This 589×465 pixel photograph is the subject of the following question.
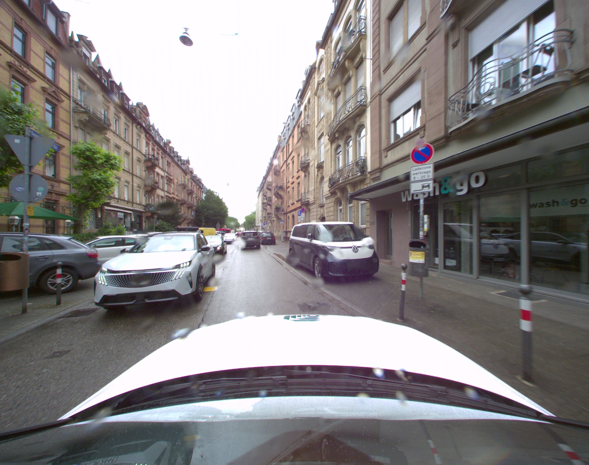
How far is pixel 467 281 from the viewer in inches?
237

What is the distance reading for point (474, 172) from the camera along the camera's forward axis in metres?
5.86

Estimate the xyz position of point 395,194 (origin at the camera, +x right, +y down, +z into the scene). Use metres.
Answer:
(3.95, -1.47, 8.97)

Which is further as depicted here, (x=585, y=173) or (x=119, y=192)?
(x=119, y=192)

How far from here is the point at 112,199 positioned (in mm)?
24139

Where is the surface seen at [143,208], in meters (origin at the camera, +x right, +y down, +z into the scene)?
(-22.11, -3.18, 31.31)

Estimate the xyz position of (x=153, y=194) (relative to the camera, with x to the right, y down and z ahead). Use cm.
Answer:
(-2324, -583, 3531)

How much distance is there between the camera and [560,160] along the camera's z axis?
491cm

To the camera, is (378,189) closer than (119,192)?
Yes

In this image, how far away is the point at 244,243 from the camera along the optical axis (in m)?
19.1

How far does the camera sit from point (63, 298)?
18.1ft

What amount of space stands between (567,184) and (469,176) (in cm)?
160

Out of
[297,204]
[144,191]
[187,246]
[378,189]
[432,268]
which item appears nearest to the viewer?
[187,246]

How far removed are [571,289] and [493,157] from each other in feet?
10.3

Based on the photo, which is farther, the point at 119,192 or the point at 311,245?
the point at 119,192

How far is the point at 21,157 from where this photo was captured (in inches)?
179

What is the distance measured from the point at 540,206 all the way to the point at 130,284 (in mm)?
13307

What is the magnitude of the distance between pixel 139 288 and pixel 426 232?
888cm

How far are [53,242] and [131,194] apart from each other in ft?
89.5

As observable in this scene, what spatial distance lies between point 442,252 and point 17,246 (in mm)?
12405

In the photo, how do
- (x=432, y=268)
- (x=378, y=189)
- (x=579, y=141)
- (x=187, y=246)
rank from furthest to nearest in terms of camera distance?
(x=378, y=189), (x=432, y=268), (x=187, y=246), (x=579, y=141)

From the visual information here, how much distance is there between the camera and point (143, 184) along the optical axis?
31253 millimetres

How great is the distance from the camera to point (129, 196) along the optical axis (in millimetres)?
27728
